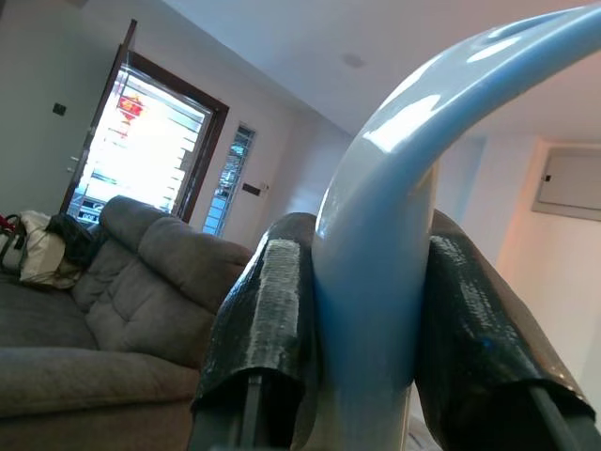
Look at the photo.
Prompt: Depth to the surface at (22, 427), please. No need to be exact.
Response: 813 millimeters

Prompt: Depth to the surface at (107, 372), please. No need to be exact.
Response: 929 millimeters

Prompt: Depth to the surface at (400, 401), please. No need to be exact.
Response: 75 millimeters

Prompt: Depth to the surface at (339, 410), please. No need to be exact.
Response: 74 millimeters

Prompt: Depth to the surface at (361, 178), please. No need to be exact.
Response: 62 millimeters

